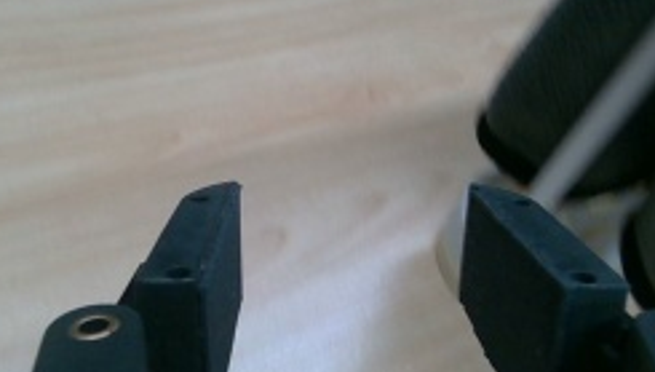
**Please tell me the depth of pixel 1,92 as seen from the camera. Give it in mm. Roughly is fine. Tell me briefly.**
Roughly 240 millimetres from the viewpoint.

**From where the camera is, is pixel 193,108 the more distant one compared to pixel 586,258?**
yes

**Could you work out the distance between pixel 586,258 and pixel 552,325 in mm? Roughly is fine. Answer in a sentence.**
I get 11 millimetres.

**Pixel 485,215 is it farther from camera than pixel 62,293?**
no

